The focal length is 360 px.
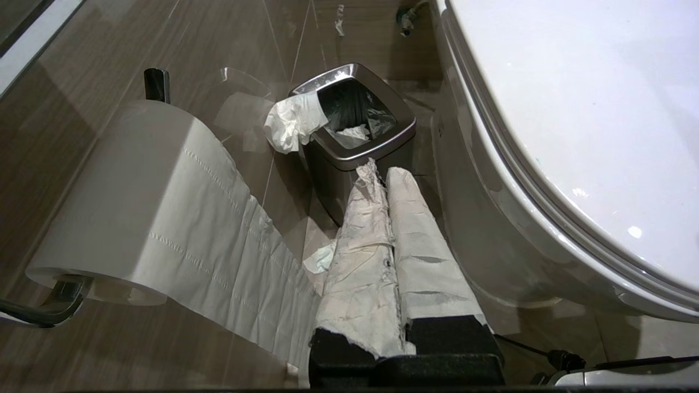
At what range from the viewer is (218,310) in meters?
0.229

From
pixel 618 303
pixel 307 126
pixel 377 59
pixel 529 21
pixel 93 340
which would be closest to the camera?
pixel 93 340

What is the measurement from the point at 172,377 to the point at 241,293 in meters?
0.156

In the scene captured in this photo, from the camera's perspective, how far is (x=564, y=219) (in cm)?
33.8

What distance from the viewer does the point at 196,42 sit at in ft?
1.202

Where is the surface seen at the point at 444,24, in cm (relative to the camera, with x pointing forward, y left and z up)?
(53.0, -14.3, 26.6)

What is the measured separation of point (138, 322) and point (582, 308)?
0.750m

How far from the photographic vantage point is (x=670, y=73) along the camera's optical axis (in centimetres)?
39.7

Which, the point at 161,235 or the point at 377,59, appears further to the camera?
the point at 377,59

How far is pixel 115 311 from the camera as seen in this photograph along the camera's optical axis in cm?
26.6

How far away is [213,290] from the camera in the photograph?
222 mm

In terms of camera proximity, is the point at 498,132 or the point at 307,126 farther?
the point at 307,126

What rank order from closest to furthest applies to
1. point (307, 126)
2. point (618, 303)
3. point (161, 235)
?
point (161, 235) → point (618, 303) → point (307, 126)

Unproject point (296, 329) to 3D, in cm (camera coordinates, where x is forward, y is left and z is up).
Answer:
(40.8, 6.1, -14.8)

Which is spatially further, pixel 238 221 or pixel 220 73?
pixel 220 73

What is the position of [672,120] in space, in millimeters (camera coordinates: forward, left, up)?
(366, -336, 85)

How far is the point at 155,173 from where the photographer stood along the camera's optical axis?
0.181 m

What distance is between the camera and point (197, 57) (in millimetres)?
367

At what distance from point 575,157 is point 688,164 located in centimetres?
10.2

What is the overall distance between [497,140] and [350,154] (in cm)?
24.3

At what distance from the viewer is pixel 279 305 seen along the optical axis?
1.136ft

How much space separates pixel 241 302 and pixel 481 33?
442 millimetres

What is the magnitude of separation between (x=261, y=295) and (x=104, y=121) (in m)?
0.177
